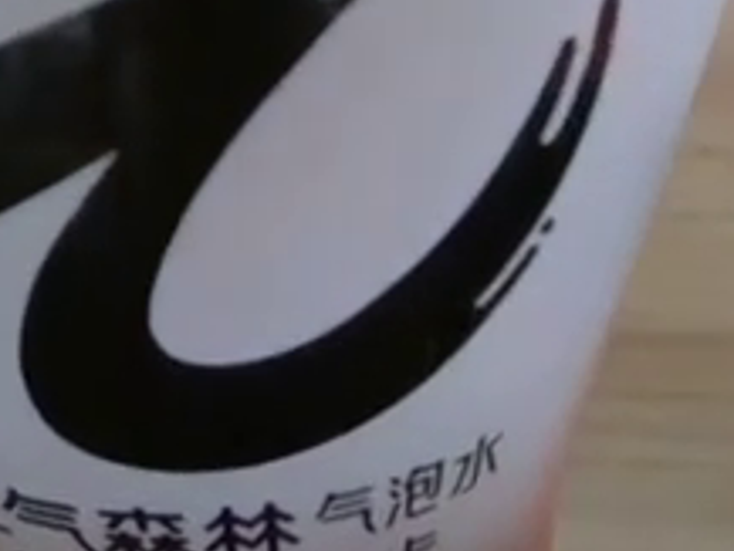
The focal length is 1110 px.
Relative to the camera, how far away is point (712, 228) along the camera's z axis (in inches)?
9.91

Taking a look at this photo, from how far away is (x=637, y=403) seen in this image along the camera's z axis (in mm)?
211

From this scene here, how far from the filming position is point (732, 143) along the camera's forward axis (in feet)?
0.911

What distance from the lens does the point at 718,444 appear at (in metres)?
0.204

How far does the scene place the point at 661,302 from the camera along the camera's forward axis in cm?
23.3
